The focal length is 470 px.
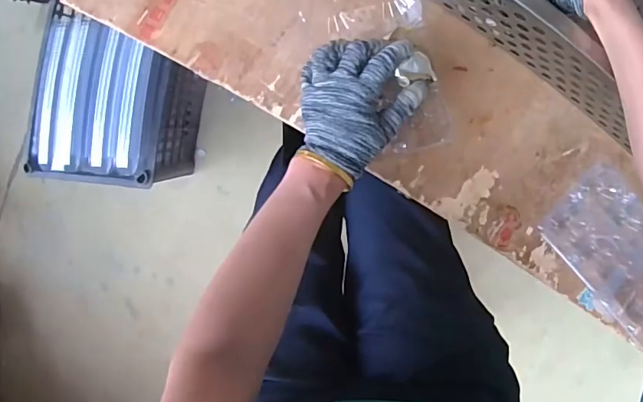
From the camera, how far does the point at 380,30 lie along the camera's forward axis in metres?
0.449

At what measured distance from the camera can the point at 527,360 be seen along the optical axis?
1081 mm

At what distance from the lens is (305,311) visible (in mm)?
489

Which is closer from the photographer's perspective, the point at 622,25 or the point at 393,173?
the point at 622,25

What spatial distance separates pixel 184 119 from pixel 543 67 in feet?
2.368

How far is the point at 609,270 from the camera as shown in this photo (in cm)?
47.1

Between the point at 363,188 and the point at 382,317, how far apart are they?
146 millimetres

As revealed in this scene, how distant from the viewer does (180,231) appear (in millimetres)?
1060

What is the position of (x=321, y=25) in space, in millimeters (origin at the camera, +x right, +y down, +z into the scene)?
(-8, -189, 486)

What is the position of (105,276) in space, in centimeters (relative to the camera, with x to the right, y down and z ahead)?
(-54.4, 15.7, 108.0)

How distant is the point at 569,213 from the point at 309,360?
13.27 inches

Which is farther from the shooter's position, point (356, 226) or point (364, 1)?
point (356, 226)

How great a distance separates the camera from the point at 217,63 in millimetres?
503

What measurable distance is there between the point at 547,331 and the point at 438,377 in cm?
72.0

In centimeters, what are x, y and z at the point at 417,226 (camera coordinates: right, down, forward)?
(10.4, 2.7, 50.8)

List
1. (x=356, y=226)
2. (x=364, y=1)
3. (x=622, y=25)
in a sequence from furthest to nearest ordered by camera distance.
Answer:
1. (x=356, y=226)
2. (x=364, y=1)
3. (x=622, y=25)

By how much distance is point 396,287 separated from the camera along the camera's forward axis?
503 millimetres

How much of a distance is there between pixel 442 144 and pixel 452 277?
0.494 feet

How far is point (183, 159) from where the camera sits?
0.986 meters

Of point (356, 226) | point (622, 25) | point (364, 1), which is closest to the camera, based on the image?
point (622, 25)

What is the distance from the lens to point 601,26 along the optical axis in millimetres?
324

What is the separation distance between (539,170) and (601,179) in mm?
78
